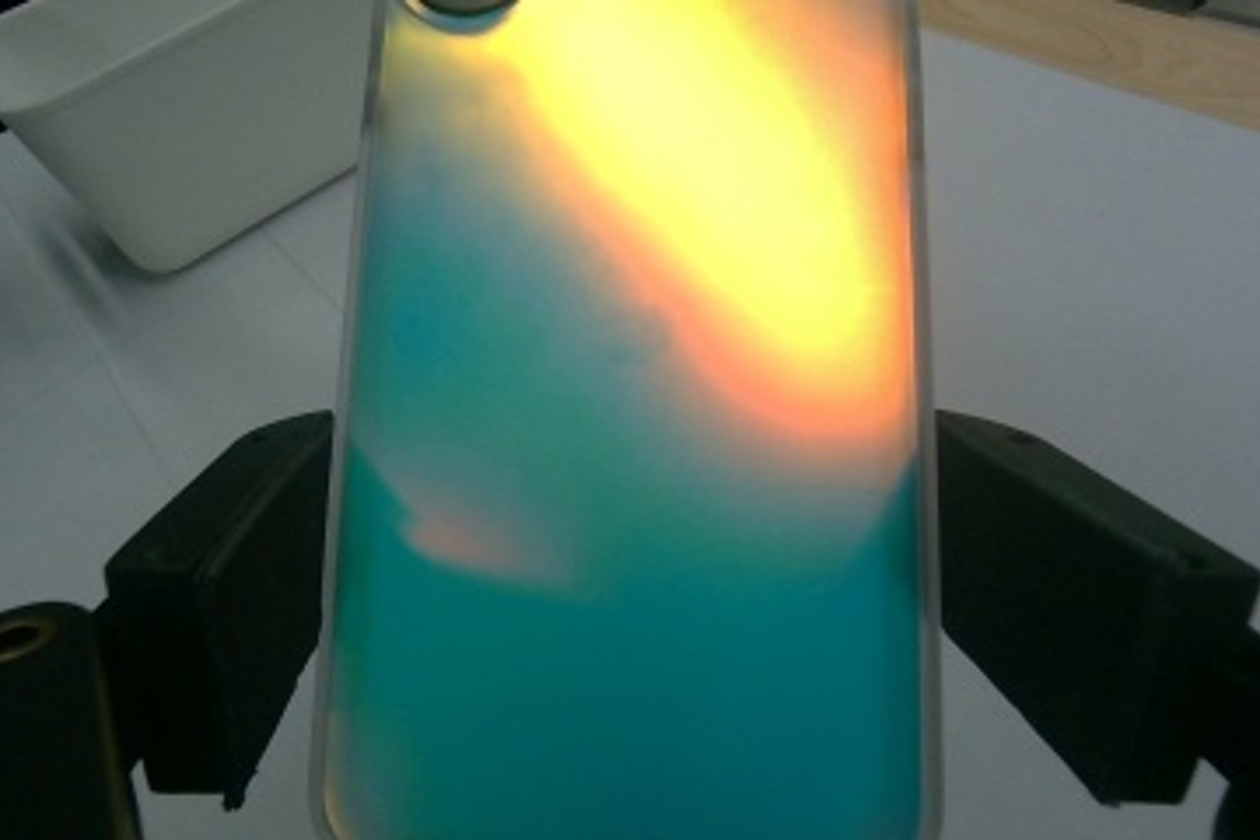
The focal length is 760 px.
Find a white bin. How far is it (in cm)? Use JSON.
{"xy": [176, 99], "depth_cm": 30.1}
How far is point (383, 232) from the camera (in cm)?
8.5
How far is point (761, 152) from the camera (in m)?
0.09
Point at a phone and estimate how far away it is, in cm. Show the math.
Position in the image: (631, 624)
Endpoints: (344, 420), (925, 420)
Size in pixels = 925 − 344 = 581 px
True size ≈ 6.2 cm
Distance from the camera = focal length × true size / size in pixels = 760 × 6.2 / 581 = 8.1 cm
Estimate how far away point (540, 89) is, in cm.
8.7
